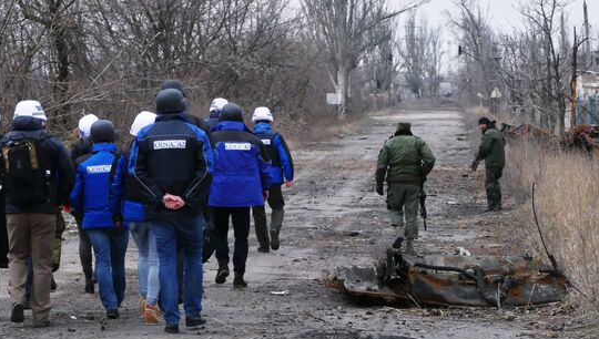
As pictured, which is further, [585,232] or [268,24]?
[268,24]

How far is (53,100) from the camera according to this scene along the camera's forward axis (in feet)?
61.5

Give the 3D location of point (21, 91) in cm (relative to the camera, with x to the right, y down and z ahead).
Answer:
(-427, -120, 1841)

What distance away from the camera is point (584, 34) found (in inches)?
1207

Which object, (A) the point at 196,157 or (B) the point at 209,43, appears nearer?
(A) the point at 196,157

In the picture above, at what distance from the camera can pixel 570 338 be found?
356 inches

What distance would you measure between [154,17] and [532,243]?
17195 mm

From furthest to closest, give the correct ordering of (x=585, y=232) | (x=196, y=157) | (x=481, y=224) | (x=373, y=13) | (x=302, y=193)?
(x=373, y=13)
(x=302, y=193)
(x=481, y=224)
(x=585, y=232)
(x=196, y=157)

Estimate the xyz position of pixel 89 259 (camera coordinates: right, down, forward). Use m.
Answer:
(-1.99, 0.85, 11.30)

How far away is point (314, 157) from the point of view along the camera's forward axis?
37.2m

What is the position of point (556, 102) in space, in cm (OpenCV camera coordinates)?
(569, -149, 2630)

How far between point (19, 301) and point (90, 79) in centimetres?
1256

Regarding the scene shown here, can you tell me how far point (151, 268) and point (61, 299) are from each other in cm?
201

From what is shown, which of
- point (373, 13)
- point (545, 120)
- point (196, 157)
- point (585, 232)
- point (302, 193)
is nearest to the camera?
point (196, 157)

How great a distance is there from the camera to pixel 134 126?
9.64 metres

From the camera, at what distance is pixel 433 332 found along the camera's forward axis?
9.48m

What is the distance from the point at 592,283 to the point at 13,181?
4.74 meters

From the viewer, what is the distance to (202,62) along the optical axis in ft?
96.1

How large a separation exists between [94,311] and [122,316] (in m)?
0.38

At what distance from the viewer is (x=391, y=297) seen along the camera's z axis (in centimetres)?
1073

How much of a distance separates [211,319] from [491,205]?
457 inches

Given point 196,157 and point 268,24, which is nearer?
point 196,157

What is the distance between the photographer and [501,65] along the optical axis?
35.0 m
